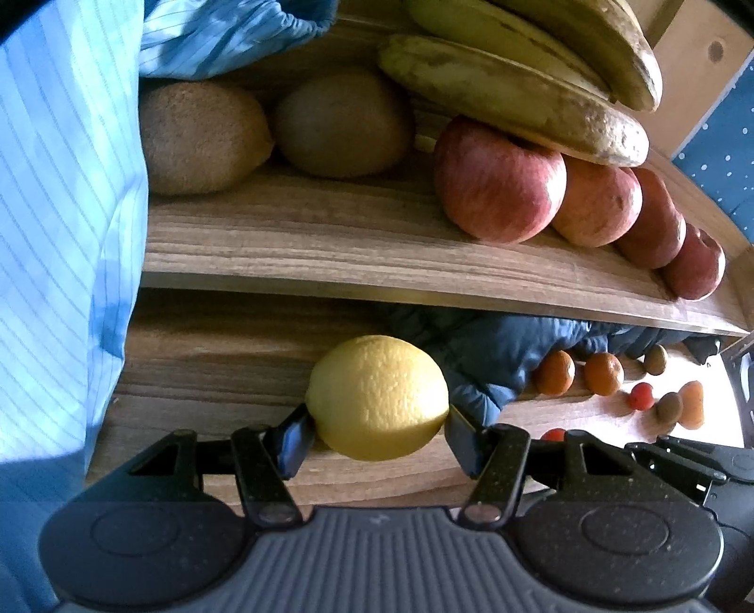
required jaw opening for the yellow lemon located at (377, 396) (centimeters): 5
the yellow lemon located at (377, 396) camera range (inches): 5
